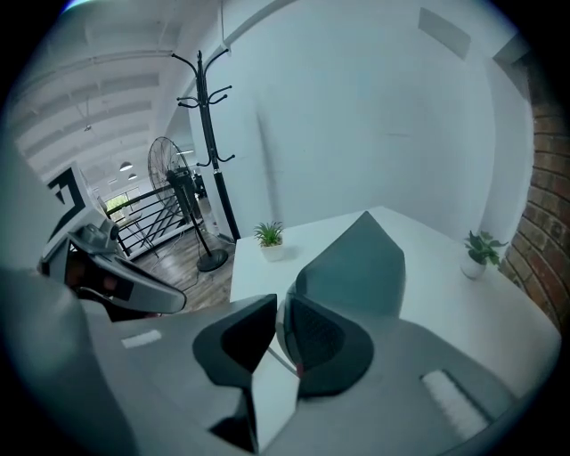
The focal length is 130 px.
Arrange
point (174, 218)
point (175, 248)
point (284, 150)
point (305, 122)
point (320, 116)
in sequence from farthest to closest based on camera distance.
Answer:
point (174, 218) > point (175, 248) > point (284, 150) > point (305, 122) > point (320, 116)

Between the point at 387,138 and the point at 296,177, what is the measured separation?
53.5 cm

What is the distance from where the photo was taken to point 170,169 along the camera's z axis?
98.2 centimetres

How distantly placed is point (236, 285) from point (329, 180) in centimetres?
67.2

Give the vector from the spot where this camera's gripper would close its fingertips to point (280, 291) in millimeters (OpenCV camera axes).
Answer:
(3, 63, 117)

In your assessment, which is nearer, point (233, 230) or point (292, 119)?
point (292, 119)

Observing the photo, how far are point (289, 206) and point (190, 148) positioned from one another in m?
3.173

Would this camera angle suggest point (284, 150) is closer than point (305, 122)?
No

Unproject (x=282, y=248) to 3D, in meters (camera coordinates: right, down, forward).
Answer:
(-0.001, 0.049, 0.285)

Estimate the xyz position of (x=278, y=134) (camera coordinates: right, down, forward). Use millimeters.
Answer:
(-30, -576, 747)

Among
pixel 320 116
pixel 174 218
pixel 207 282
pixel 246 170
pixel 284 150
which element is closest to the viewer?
pixel 320 116

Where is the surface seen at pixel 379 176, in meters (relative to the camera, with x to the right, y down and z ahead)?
(0.450, -0.229, 0.527)

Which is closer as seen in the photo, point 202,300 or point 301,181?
point 301,181

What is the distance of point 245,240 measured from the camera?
0.406 metres

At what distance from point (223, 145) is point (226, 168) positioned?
0.723 feet

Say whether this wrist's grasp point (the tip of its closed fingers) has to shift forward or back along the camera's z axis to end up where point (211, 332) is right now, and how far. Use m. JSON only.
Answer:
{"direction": "back", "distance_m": 0.056}

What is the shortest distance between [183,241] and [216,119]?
2250 millimetres

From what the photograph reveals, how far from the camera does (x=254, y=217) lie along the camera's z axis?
4.080 ft

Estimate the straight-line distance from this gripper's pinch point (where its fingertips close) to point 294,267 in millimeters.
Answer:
174

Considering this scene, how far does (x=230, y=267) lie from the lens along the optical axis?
1514 millimetres

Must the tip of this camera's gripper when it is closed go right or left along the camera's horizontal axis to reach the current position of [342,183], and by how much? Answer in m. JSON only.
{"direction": "right", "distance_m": 0.318}

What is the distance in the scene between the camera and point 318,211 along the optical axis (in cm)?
81.1

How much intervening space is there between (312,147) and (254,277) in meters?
0.707

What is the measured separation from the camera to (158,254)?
1934 millimetres

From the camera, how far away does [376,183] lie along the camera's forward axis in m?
0.551

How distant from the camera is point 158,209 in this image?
7.451 ft

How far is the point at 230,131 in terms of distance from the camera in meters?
0.967
